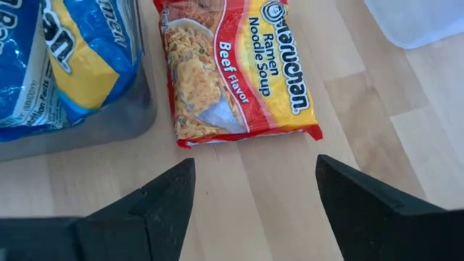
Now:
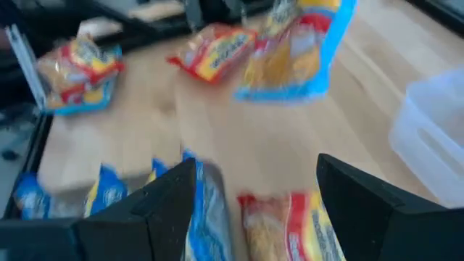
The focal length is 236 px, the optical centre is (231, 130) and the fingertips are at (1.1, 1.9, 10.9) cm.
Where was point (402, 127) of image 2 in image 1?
out of view
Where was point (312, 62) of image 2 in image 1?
out of view
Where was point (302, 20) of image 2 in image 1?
out of view
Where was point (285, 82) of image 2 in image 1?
out of view
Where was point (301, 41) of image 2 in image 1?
out of view
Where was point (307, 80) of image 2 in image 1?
out of view
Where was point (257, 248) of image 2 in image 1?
[176, 53]
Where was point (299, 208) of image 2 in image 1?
[234, 15]
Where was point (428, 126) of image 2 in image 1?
out of view
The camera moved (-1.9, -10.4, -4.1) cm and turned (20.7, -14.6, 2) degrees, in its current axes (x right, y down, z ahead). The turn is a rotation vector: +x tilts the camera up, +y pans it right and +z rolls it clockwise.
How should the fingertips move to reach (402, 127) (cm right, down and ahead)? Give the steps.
Same point in image 1: out of view, so can't triangulate
Depth ≈ 26.1 cm
Right of the camera ≈ 19.2 cm
Down from the camera ≈ -0.3 cm
From the fingertips = (right, down, depth) − fingertips = (19.2, -0.3, 26.1) − (1.1, 1.9, 10.9) = (18.1, -2.2, 15.2) cm
Between the fingers? no
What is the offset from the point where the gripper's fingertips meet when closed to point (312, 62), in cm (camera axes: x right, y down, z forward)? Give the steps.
Same point in image 1: out of view, so can't triangulate
Depth ≈ 18.1 cm
Right of the camera = (x − centre x) × depth ÷ focal length = (312 − 231) × 18.1 ÷ 236 = 6.2 cm
Down from the camera = (y − centre y) × depth ÷ focal length = (62 − 130) × 18.1 ÷ 236 = -5.2 cm
From the fingertips = (right, down, depth) − fingertips = (6.2, -5.2, 18.1) − (1.1, 1.9, 10.9) = (5.1, -7.1, 7.2) cm
Between the fingers? no
